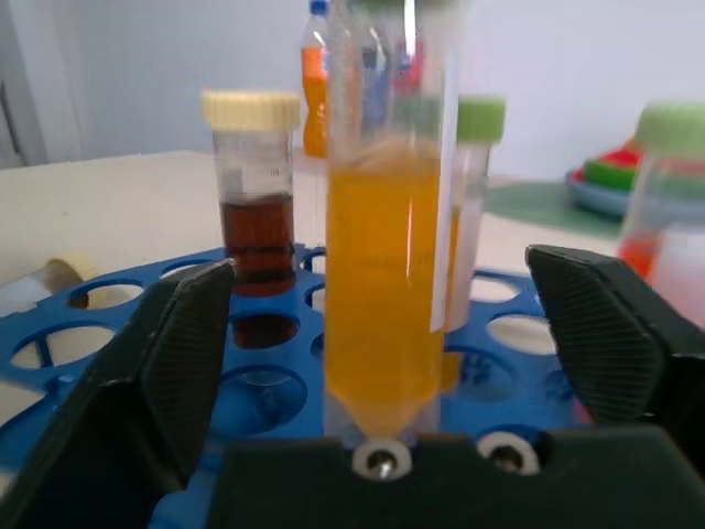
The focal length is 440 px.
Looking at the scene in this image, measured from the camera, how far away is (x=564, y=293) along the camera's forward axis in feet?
0.28

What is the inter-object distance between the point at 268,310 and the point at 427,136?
10.3 centimetres

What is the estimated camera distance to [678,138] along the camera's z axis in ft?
0.37

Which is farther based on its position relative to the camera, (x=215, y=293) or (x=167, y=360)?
(x=215, y=293)

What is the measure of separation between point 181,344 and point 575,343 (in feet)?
0.23

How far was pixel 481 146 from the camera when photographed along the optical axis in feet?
0.44

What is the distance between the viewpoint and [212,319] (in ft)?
0.27

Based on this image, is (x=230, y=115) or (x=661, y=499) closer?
(x=661, y=499)

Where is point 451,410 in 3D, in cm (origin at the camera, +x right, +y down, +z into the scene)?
(2.7, 3.9, 11.5)

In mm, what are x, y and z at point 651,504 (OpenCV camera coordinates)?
(30, 24, 43)

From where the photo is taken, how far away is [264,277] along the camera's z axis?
171 mm

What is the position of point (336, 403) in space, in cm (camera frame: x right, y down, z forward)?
(-0.2, 3.3, 10.1)

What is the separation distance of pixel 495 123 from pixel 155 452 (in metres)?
0.12

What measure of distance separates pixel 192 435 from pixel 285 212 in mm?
109

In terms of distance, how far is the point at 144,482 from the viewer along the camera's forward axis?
0.06m

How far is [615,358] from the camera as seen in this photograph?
0.07 meters

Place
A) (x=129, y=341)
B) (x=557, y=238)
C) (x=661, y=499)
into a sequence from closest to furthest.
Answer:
(x=661, y=499) → (x=129, y=341) → (x=557, y=238)

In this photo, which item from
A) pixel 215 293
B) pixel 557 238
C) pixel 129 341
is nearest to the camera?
pixel 129 341

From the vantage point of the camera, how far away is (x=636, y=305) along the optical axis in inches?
2.68

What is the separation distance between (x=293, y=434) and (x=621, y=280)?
0.08 meters

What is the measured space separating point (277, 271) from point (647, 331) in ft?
0.43

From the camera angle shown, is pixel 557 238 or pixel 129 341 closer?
pixel 129 341

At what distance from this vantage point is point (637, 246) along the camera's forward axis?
13.1cm
